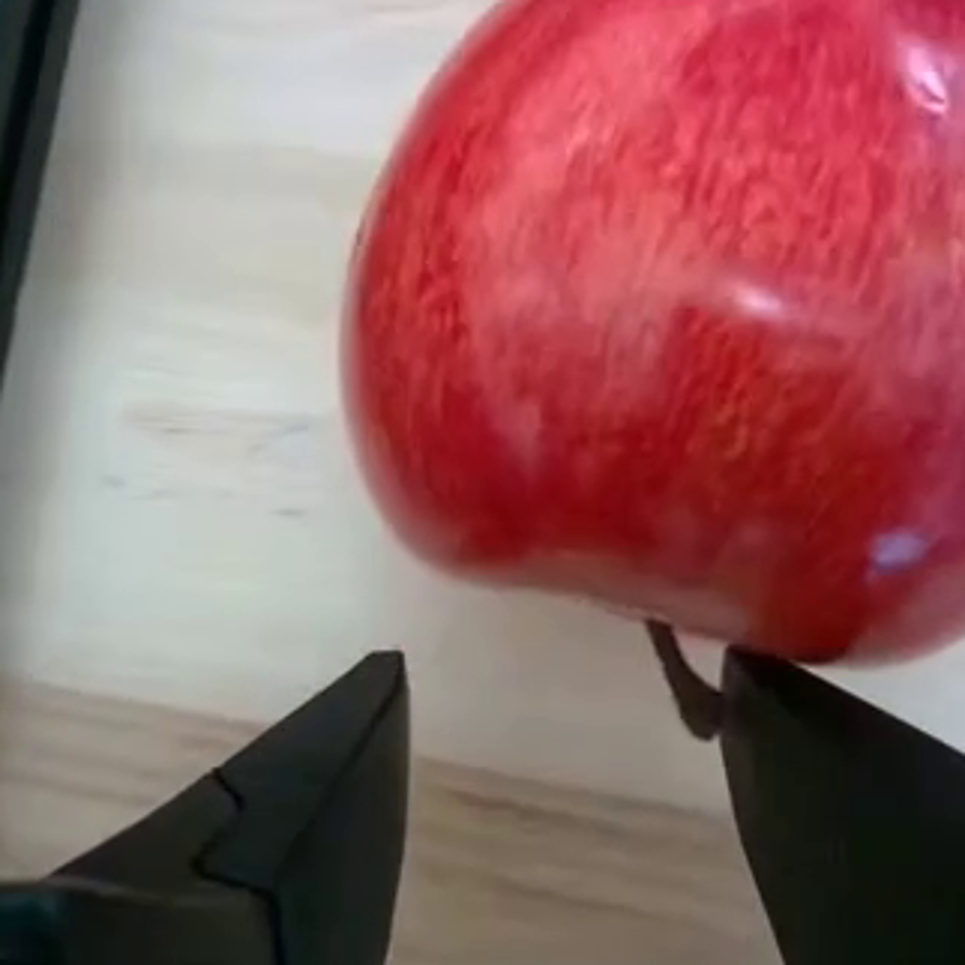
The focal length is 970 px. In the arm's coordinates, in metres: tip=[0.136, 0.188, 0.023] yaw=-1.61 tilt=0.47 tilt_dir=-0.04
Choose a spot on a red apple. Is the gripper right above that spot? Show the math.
Red apple: pixel (750, 292)
Spot straight below the gripper: (542, 682)
Error right in the picture ~ 0.012 m
Error up in the picture ~ 0.032 m
Picture right, in the arm's axes = (cos(yaw), sin(yaw)) = (cos(-1.61), sin(-1.61)) = (-0.039, -0.999)
Picture up, in the arm's axes = (-sin(yaw), cos(yaw)) = (0.999, -0.039)
Move = error right * picture right + error up * picture up = 0.012 * (-0.039, -0.999) + 0.032 * (0.999, -0.039) = (0.032, -0.013) m
Target = tip + move = (0.136, 0.188) + (0.032, -0.013) = (0.168, 0.175) m
Distance to move = sqrt(0.032**2 + (-0.013)**2) = 0.035 m
Lined up (within 0.02 m)? 0.035 >= 0.02, so no
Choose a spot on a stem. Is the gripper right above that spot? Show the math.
Stem: pixel (684, 681)
Spot straight below the gripper: (542, 682)
Error right in the picture ~ 0.021 m
Error up in the picture ~ 0.000 m
Picture right, in the arm's axes = (cos(yaw), sin(yaw)) = (cos(-1.61), sin(-1.61)) = (-0.039, -0.999)
Picture up, in the arm's axes = (-sin(yaw), cos(yaw)) = (0.999, -0.039)
Move = error right * picture right + error up * picture up = 0.021 * (-0.039, -0.999) + 0.000 * (0.999, -0.039) = (-0.001, -0.021) m
Target = tip + move = (0.136, 0.188) + (-0.001, -0.021) = (0.135, 0.167) m
Distance to move = sqrt((-0.001)**2 + (-0.021)**2) = 0.021 m
Lined up (within 0.02 m)? 0.021 >= 0.02, so no
